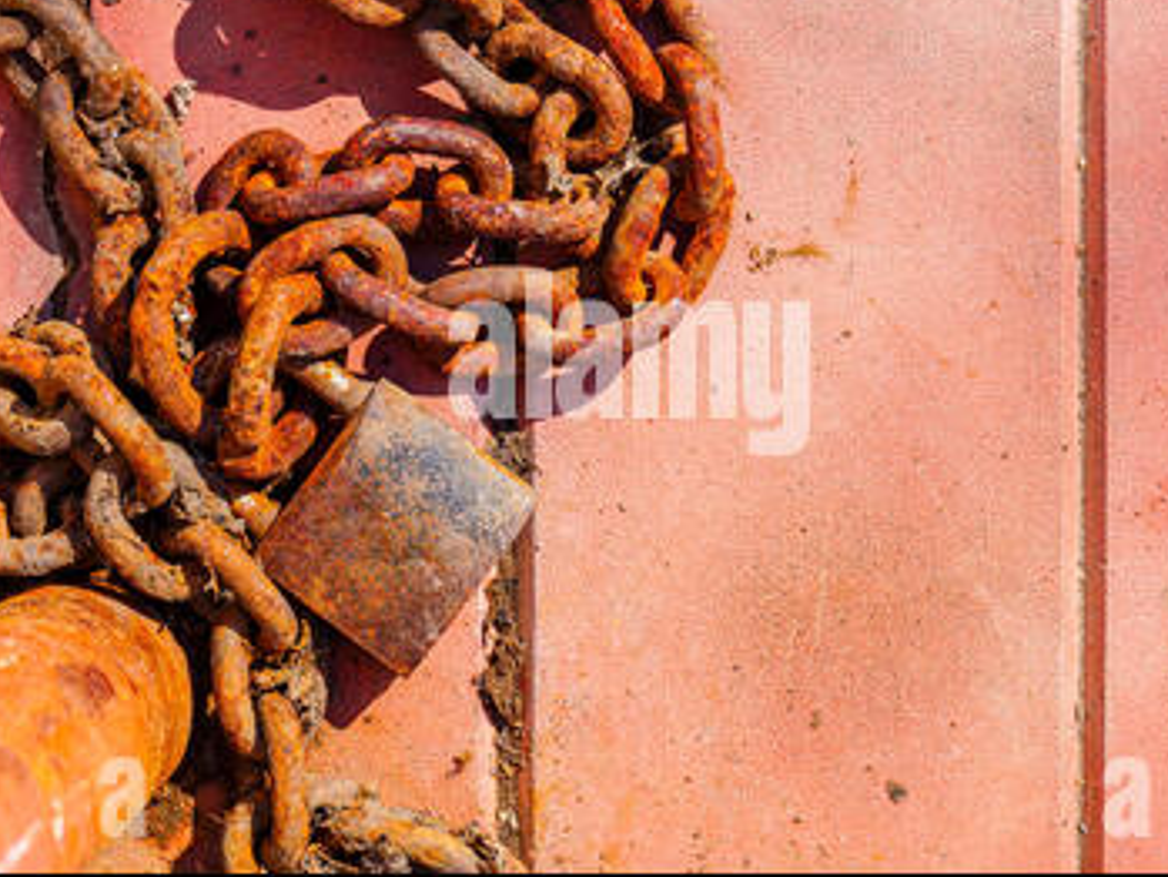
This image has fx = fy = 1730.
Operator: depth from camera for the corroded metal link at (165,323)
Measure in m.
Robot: Depth: 0.412 m.
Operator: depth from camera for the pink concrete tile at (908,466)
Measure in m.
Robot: Depth: 0.457 m.
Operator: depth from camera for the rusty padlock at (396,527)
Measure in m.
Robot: Depth: 0.416 m.
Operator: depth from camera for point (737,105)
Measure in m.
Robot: Depth: 0.454 m.
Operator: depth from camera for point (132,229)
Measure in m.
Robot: Depth: 0.430 m.
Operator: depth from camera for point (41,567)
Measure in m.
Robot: Depth: 0.423 m.
